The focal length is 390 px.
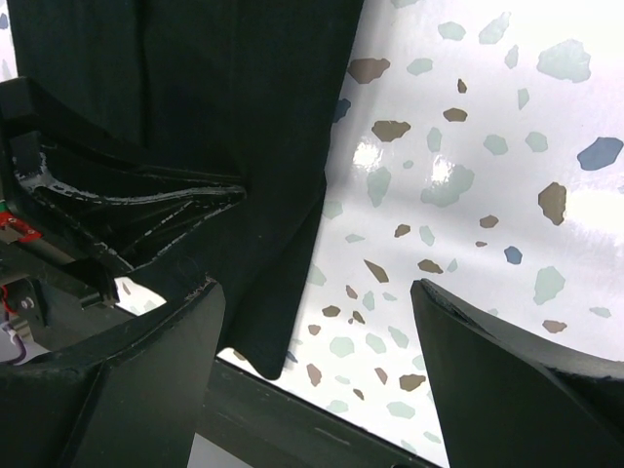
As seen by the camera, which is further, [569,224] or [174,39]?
[174,39]

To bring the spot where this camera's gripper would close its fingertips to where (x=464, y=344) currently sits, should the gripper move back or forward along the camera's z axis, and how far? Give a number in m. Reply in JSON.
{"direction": "back", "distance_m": 0.052}

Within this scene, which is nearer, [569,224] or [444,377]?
[444,377]

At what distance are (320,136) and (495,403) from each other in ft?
0.509

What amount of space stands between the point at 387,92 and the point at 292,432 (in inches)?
10.75

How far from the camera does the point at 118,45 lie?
0.241 metres

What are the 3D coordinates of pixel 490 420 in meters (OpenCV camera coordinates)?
(0.037, 0.039, 0.082)

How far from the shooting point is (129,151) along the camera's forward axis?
0.612 feet

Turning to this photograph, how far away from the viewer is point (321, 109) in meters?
0.196

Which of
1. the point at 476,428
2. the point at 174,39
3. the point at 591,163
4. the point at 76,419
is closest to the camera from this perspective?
the point at 76,419

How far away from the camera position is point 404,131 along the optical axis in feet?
0.617

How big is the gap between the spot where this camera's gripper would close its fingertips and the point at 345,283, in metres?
0.092

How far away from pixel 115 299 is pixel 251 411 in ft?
0.598

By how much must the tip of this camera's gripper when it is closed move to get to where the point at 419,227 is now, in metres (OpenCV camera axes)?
(0.054, -0.024, 0.054)

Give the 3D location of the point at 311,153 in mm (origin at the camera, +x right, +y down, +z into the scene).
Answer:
(-4, -47, 208)

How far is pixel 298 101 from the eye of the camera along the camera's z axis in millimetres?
201

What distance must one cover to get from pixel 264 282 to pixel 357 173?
10.4 centimetres

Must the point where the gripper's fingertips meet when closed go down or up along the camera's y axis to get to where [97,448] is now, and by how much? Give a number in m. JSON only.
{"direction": "down", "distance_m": 0.020}

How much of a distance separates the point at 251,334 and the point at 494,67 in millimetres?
233

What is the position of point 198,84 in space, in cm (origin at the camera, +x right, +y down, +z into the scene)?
(-7.2, -9.3, 22.7)

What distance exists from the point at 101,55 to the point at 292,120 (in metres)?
0.149

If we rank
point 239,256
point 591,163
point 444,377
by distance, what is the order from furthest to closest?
1. point 239,256
2. point 591,163
3. point 444,377

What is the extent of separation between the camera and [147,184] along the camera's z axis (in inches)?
7.32

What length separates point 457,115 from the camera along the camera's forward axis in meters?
0.174

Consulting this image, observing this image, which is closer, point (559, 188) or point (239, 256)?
point (559, 188)

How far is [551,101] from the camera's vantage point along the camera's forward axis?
15.6 centimetres

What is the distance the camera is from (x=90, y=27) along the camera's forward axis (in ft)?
0.809
